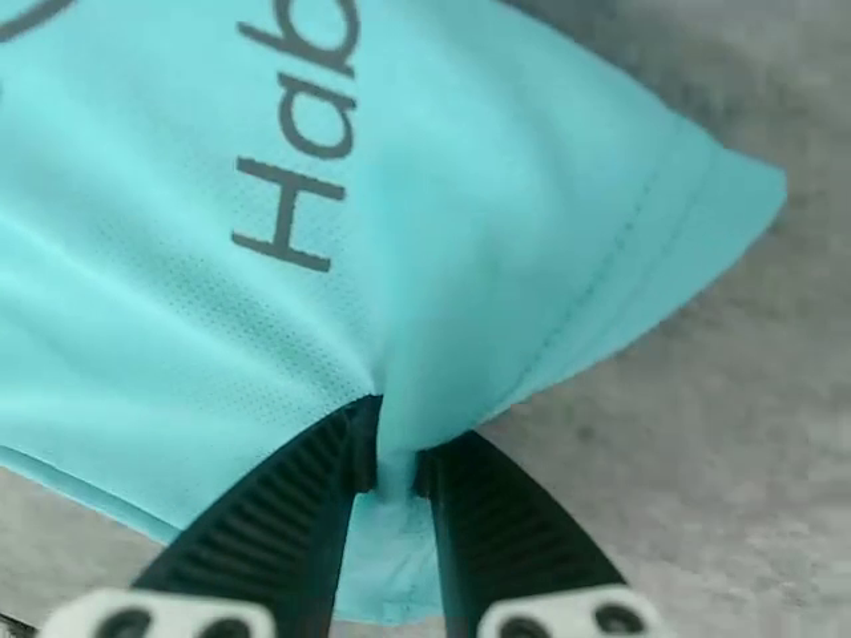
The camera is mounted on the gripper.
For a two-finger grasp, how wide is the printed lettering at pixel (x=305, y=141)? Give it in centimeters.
1.4 centimeters.

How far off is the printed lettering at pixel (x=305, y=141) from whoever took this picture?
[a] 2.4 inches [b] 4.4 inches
b

